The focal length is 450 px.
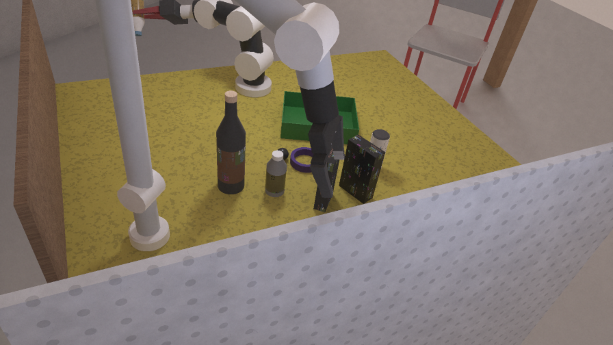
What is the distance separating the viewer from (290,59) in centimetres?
62.8

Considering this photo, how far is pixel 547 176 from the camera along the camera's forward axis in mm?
912

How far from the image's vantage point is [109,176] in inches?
49.87

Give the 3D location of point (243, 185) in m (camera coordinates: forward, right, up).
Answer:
(1.274, -0.179, -0.036)

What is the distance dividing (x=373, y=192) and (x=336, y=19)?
72.4 centimetres

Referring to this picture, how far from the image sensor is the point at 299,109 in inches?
64.21

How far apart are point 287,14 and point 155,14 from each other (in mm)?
1316

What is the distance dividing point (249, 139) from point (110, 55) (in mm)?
716

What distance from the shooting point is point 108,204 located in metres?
1.186

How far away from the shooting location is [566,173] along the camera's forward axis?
0.937 metres

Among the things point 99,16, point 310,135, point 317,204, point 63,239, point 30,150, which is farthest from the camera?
point 317,204

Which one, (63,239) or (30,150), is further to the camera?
(63,239)

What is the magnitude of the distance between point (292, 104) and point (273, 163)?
48.0cm

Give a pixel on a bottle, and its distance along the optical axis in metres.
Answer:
(137, 16), 1.693 metres

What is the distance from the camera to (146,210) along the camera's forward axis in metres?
1.021

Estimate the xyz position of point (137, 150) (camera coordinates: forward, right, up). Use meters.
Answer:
(0.911, -0.341, 0.044)

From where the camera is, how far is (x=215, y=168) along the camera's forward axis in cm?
134.0

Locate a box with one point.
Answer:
[361, 168]

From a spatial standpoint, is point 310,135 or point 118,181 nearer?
point 310,135
